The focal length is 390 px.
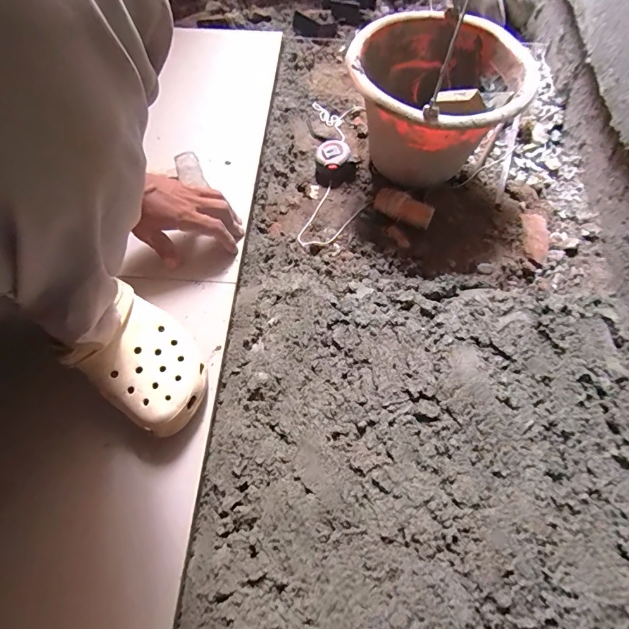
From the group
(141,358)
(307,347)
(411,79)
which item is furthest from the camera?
(411,79)

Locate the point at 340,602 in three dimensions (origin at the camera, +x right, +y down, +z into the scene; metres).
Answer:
(0.025, 0.272, 0.368)

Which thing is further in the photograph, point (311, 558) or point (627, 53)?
point (627, 53)

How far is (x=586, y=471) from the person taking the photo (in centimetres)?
41.1

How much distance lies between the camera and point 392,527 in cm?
39.3

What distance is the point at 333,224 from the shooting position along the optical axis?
0.61 meters

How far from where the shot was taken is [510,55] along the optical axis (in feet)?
1.74

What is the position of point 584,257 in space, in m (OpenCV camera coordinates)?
(0.399, -0.084, 0.576)

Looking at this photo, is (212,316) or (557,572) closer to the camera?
(557,572)

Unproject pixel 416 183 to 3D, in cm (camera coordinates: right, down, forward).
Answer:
(17.8, -22.9, 68.4)

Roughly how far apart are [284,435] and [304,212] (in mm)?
357

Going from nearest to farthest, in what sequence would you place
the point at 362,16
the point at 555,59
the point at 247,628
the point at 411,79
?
the point at 247,628
the point at 411,79
the point at 555,59
the point at 362,16

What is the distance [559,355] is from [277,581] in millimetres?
400

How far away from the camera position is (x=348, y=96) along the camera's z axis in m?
0.75

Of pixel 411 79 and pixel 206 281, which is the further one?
pixel 411 79

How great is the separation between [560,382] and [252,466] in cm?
36.3

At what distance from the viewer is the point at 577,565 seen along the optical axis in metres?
0.37

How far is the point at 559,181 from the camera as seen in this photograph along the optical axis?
649 mm

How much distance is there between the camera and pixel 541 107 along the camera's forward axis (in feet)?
2.33

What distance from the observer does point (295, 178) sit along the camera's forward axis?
660mm

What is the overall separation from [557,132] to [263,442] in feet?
2.38

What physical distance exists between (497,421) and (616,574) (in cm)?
16.4

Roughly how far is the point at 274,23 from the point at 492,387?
34.73 inches
